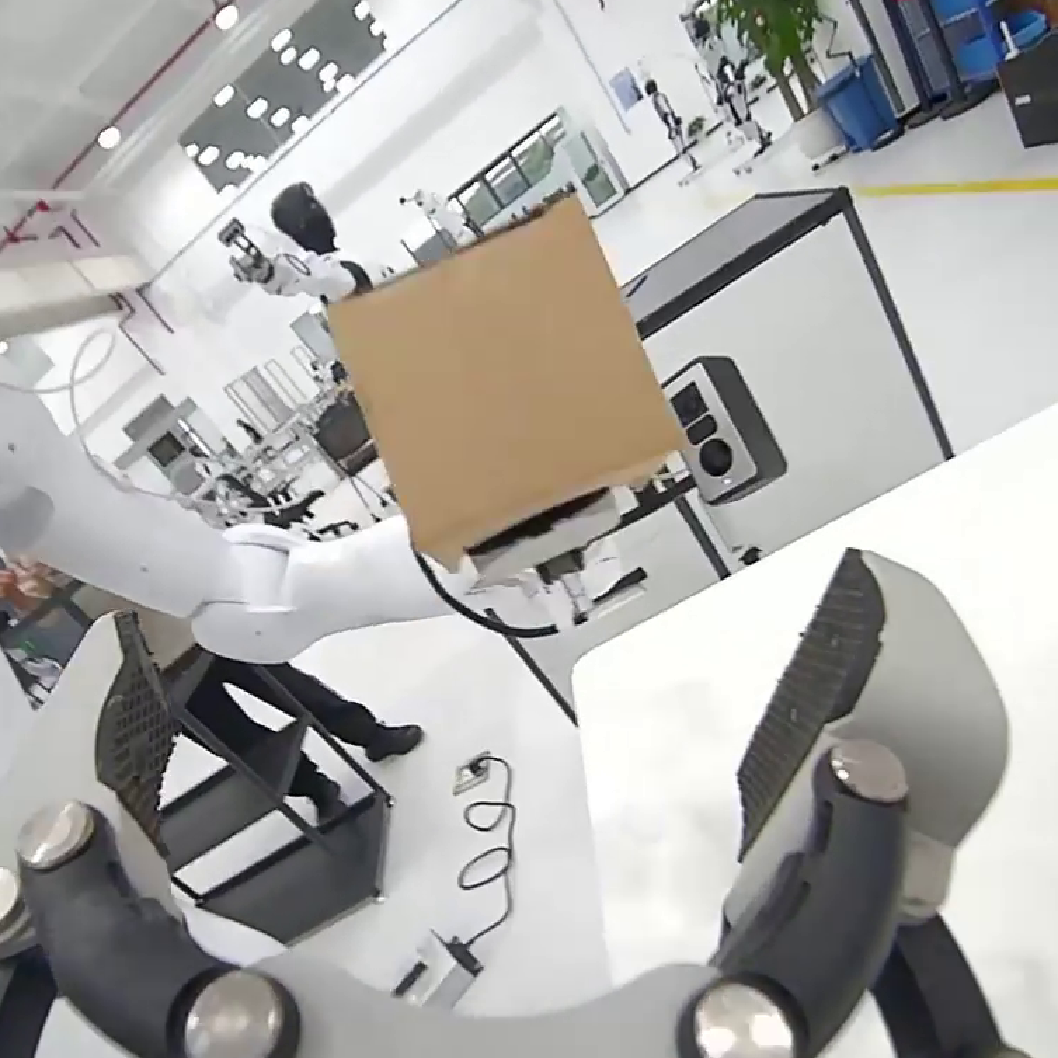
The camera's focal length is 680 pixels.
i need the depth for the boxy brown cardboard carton Roughly 183 mm from the viewpoint.
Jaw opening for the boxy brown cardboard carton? Best guess: 77 mm.
